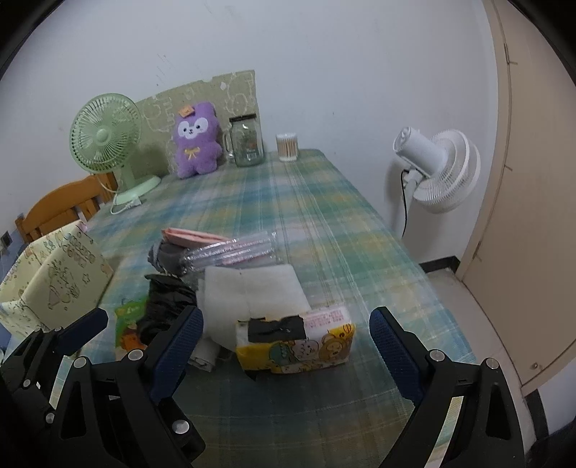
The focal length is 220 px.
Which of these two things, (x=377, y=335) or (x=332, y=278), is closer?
(x=377, y=335)

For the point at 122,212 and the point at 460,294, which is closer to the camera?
the point at 122,212

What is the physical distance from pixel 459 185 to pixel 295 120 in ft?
1.654

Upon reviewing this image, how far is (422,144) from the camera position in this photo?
0.475 metres

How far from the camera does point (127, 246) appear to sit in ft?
1.017

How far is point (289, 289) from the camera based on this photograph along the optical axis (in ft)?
0.596

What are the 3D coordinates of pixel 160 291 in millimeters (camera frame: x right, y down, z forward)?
(-105, 36, 161)

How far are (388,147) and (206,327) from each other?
0.773 m

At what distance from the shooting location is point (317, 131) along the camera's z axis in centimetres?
61.7

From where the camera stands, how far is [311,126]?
1.990ft

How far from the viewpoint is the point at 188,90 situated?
1.607ft

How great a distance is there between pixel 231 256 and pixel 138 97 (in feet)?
2.219

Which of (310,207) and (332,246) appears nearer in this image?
(332,246)

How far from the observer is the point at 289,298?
173 millimetres

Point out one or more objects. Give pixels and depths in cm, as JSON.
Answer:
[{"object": "tissue pack", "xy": [295, 346], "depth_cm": 11.8}]

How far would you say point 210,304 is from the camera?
0.154 metres

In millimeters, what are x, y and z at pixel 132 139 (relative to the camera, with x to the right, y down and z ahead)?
(-392, -275, 417)

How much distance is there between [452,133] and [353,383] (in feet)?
2.346
